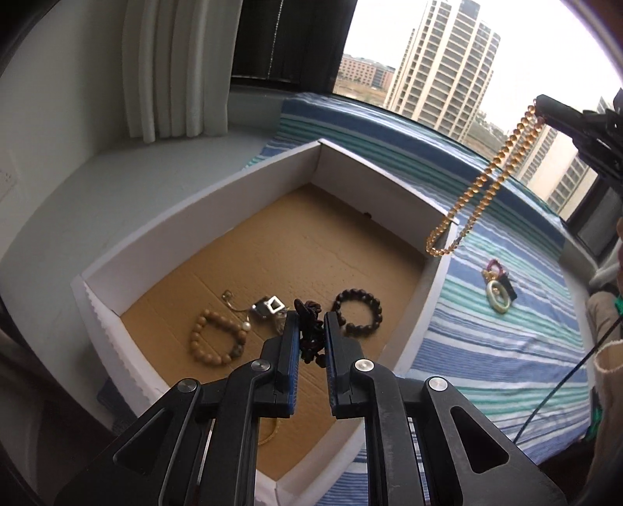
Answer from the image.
Is it the spot at pixel (488,236) or the spot at pixel (291,446) that's closer to the camera?
Answer:
The spot at pixel (291,446).
Find a white box. Give the pixel, then the depth in metres. If something is missing from the image, reply "null".
Answer:
(202,202), 0.280 meters
Give the pixel coordinates of the striped cloth. If something is missing from the image, reply "null".
Answer:
(506,350)
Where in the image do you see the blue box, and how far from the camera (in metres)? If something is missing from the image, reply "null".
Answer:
null
Which object, the spot at pixel (250,57) or the spot at pixel (277,212), has more distance to the camera?
Answer:
The spot at pixel (250,57).
